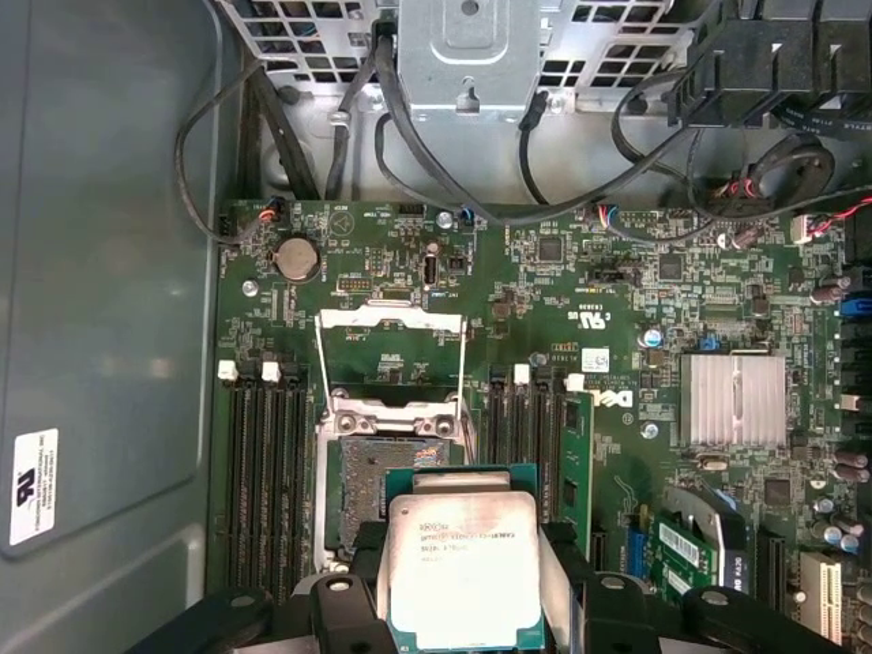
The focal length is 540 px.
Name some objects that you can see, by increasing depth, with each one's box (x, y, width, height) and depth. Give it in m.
- black cable: [376, 37, 318, 189], 0.195 m
- black cable: [773, 101, 99, 39], 0.198 m
- black cable: [375, 113, 87, 98], 0.217 m
- black cable: [174, 61, 88, 184], 0.227 m
- silver heatsink: [681, 354, 105, 93], 0.246 m
- black cable: [610, 69, 78, 116], 0.250 m
- black memory slot: [485, 382, 20, 81], 0.256 m
- black memory slot: [271, 392, 22, 212], 0.256 m
- black memory slot: [226, 387, 22, 198], 0.257 m
- green computer motherboard: [207, 202, 660, 441], 0.258 m
- black memory slot: [286, 386, 23, 201], 0.259 m
- black memory slot: [245, 386, 19, 200], 0.260 m
- black cable: [518, 91, 31, 115], 0.266 m
- black cable: [251, 68, 69, 132], 0.277 m
- black cable: [324, 52, 51, 148], 0.281 m

